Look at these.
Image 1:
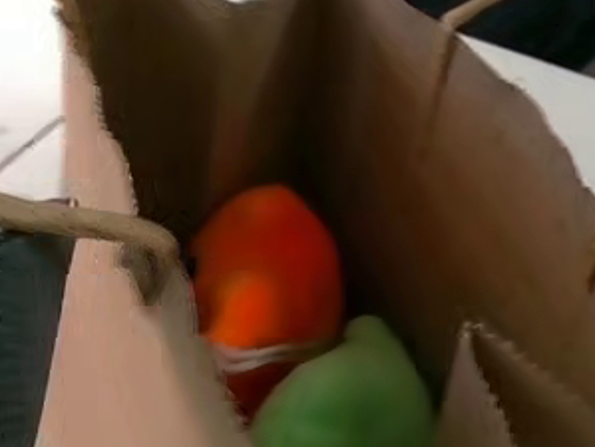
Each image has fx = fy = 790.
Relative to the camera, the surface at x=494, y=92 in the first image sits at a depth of 18.7 cm.
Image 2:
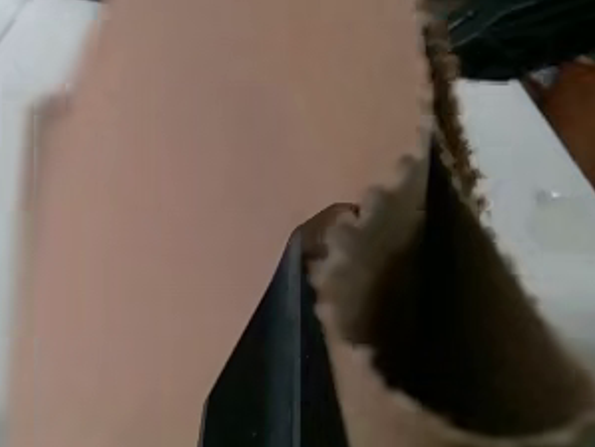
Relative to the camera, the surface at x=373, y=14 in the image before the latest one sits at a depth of 22.6 cm.
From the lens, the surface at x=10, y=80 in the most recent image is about 51.2 cm away.
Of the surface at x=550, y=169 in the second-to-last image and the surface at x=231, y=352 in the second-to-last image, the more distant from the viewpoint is the surface at x=231, y=352 in the second-to-last image.
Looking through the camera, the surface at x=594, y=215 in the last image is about 46.6 cm away.
